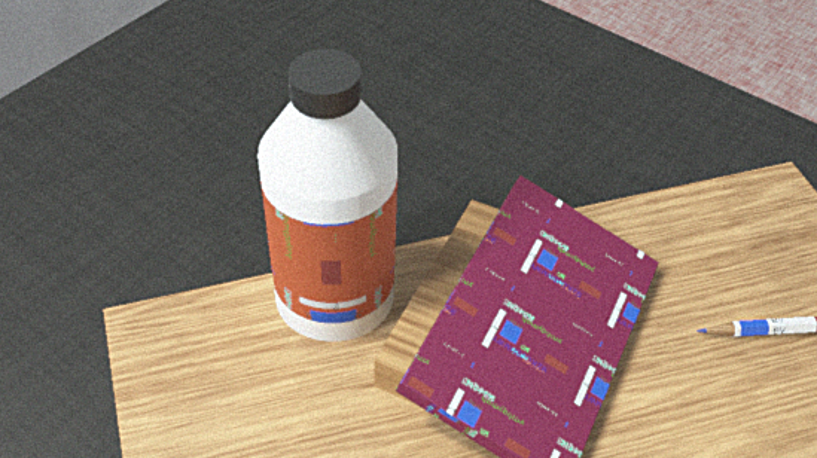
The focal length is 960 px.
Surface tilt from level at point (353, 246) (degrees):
90
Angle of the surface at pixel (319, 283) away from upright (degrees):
0
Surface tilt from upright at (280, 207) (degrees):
0
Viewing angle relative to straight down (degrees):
43
